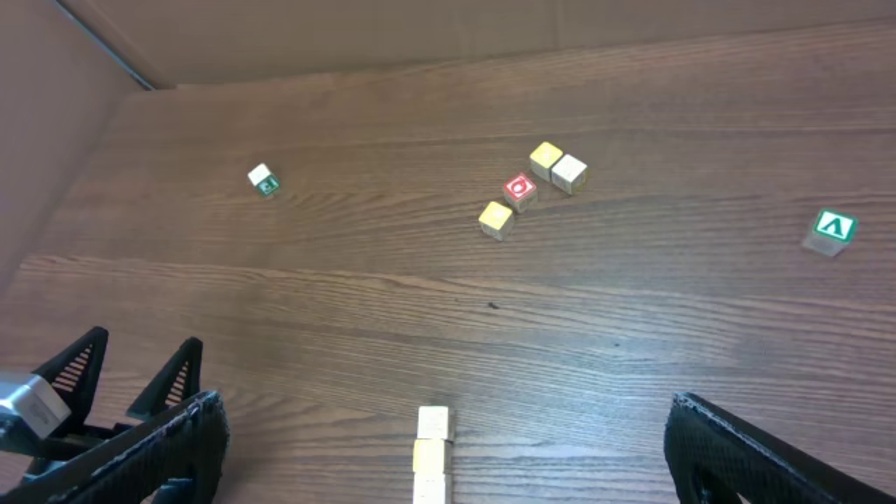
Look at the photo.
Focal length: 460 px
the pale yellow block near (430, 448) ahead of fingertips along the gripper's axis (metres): 0.243
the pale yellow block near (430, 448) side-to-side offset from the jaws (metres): left: 0.015
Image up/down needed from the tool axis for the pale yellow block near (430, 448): down
